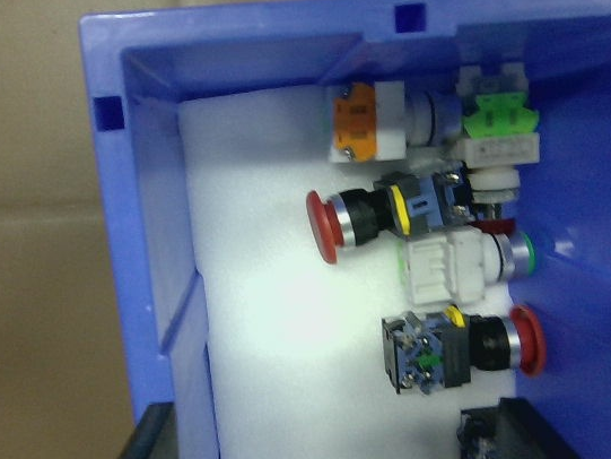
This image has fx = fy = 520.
measured depth of the spot at pixel x=467, y=267 - 24.6 centimeters
the spot at pixel x=15, y=41 z-depth - 25.4 centimeters
sensor-to-spot at pixel x=59, y=416 distance - 28.5 centimeters
